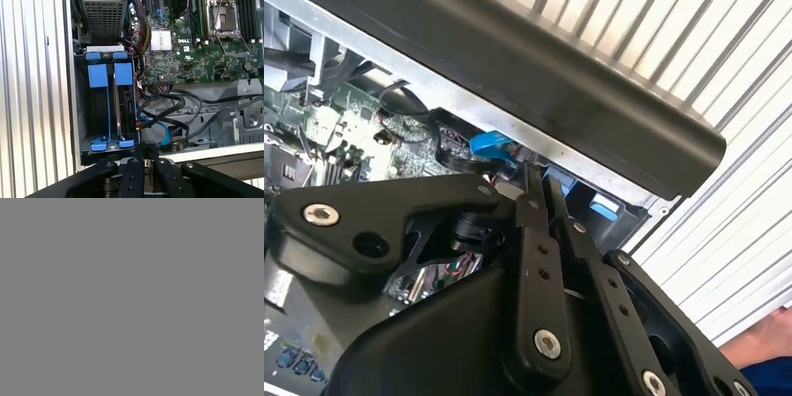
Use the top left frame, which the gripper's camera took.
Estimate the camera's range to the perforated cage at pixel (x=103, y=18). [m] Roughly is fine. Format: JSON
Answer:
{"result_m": 0.23}
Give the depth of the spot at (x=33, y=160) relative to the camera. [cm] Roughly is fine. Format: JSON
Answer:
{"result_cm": 31}
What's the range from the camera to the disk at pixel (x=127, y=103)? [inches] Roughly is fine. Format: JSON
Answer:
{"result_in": 8}
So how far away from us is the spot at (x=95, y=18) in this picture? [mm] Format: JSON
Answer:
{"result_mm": 224}
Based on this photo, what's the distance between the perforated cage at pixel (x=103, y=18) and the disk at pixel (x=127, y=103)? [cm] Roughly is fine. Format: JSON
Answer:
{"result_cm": 13}
